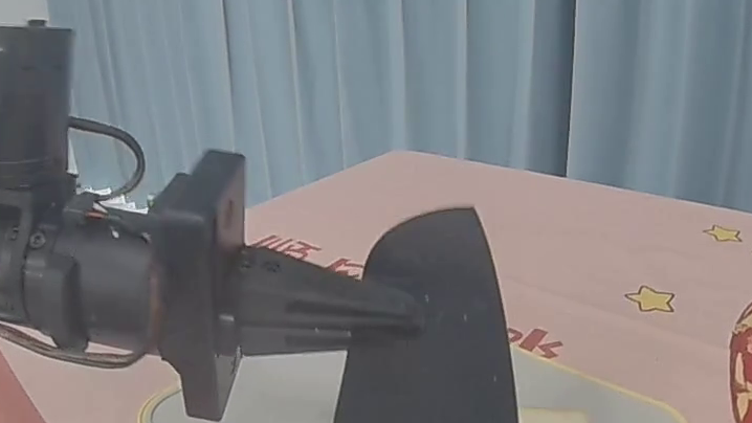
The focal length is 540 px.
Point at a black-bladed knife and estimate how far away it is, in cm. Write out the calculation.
Pixel: (429, 343)
Opposite edges: (348, 358), (508, 343)
Size in pixels = √((508 − 348)² + (358 − 343)²) = 161 px
True size ≈ 6.1 cm
Depth = focal length × true size / size in pixels = 540 × 6.1 / 161 = 20.5 cm
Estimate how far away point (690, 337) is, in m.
0.34
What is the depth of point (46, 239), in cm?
18.2
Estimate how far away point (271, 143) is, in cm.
178.1
